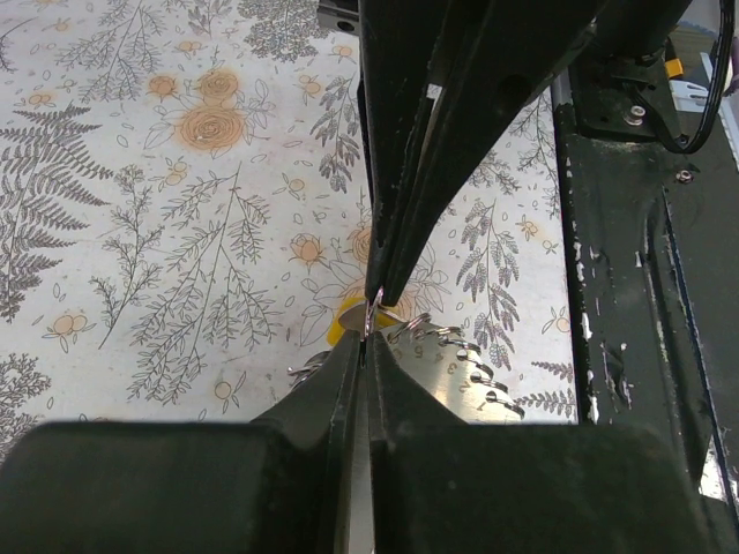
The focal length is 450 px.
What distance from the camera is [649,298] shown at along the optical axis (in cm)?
25.6

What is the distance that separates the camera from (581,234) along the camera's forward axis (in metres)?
0.274

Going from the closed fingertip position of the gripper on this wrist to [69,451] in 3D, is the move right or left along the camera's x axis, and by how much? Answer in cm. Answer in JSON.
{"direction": "left", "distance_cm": 1.9}

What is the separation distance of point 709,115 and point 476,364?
0.772 ft

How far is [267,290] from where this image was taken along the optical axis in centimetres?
24.8

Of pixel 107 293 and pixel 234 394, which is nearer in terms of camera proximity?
pixel 234 394

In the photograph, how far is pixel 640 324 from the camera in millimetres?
248

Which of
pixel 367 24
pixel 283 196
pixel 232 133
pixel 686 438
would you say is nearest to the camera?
pixel 367 24

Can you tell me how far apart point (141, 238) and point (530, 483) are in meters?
0.272

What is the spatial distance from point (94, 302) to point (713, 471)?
324 millimetres

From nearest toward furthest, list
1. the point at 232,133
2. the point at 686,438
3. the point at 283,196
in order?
the point at 686,438, the point at 283,196, the point at 232,133

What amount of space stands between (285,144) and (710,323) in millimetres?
275

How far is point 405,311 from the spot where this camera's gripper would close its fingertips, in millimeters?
99

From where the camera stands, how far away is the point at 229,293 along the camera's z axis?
9.65 inches

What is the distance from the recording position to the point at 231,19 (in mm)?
354

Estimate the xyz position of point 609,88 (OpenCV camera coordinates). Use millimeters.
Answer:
(172, -142, 323)

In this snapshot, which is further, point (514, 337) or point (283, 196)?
point (283, 196)

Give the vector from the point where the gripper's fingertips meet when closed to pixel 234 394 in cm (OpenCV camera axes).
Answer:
(-6.4, 3.6, 7.2)

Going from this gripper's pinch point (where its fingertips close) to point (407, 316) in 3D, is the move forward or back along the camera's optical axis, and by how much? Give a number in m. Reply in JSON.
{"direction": "forward", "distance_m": 0.095}

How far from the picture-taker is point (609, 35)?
1.058ft

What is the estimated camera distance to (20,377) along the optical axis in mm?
219

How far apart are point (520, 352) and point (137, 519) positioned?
23.0 cm

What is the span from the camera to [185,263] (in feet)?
0.828

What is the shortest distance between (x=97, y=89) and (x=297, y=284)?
212 mm

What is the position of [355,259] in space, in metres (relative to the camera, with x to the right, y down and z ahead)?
(-0.010, -0.014, 0.259)

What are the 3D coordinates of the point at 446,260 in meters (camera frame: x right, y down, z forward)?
(0.043, -0.013, 0.262)

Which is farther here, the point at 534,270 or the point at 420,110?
the point at 534,270
